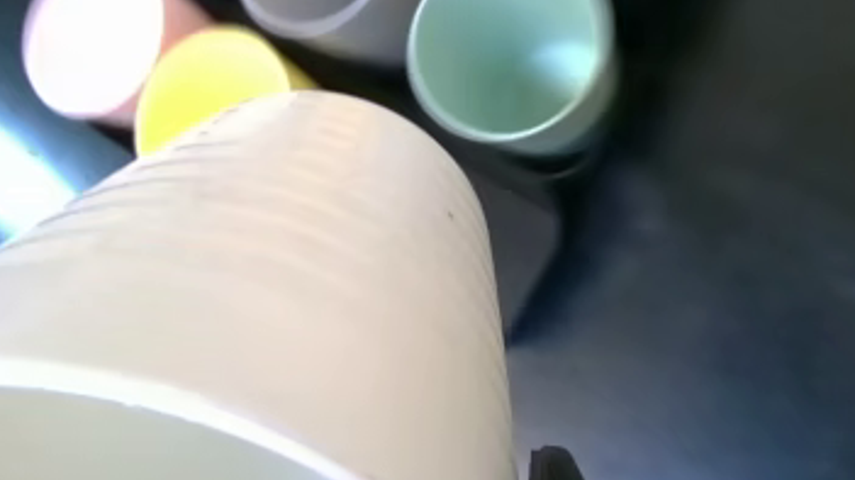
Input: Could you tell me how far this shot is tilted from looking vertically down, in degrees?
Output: 24
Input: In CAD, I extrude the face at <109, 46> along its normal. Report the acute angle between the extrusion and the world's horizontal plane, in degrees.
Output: 89
